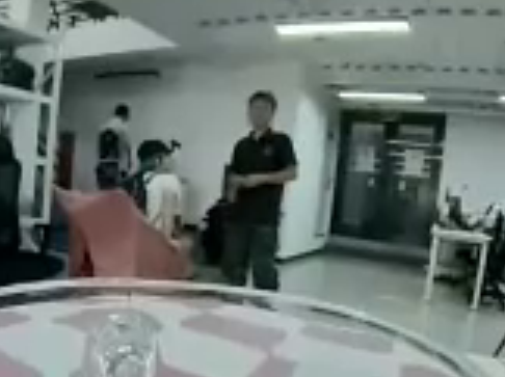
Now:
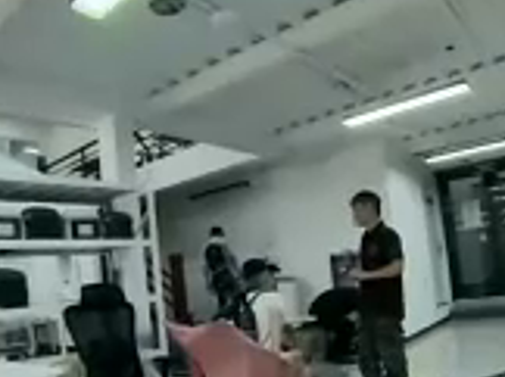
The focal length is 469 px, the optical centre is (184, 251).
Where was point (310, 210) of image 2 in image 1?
[215, 113]
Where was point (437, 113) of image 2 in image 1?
[366, 48]
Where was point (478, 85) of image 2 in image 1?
[415, 30]
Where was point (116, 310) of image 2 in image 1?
[1, 164]
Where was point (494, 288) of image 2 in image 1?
[369, 232]
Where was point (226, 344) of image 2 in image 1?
[117, 217]
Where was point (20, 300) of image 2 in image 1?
out of view
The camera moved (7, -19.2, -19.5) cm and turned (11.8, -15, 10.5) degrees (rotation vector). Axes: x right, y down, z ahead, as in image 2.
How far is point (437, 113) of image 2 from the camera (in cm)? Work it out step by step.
Match in image 1: (366, 48)
Lens distortion: too large to triangulate
Estimated depth ≈ 503.9 cm
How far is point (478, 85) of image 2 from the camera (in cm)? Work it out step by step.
Match in image 1: (415, 30)
Lens distortion: too large to triangulate
Estimated depth ≈ 422.6 cm
